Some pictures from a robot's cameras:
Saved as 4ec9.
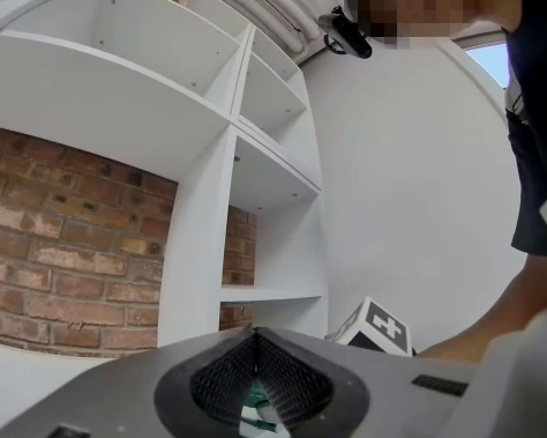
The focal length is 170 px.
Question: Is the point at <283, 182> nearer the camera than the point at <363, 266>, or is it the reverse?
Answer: the point at <283, 182>

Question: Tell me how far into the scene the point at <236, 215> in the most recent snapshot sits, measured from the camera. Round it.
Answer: It's 0.64 metres away.

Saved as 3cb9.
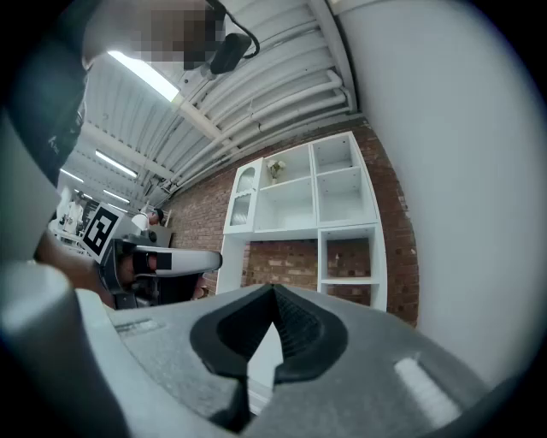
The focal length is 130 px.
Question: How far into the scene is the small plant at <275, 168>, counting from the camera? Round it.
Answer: Roughly 1.04 metres.

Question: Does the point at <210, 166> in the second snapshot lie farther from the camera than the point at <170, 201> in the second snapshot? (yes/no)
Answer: no

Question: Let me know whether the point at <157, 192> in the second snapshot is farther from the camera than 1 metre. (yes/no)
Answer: yes

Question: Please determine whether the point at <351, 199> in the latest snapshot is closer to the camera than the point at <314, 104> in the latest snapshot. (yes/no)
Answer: yes

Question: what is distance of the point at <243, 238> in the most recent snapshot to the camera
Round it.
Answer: 1.06 metres or so.

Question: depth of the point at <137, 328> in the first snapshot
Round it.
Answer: Roughly 0.31 metres from the viewpoint.

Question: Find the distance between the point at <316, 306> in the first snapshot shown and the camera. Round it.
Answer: It's 0.36 metres away.

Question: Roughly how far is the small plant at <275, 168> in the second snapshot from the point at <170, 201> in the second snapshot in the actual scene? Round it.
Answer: Somewhere around 4.15 metres.

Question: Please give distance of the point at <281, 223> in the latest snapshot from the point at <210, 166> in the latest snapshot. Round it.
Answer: roughly 1.88 metres

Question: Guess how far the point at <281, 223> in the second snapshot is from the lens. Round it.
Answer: The camera is 1.08 metres from the point at <281, 223> in the second snapshot.

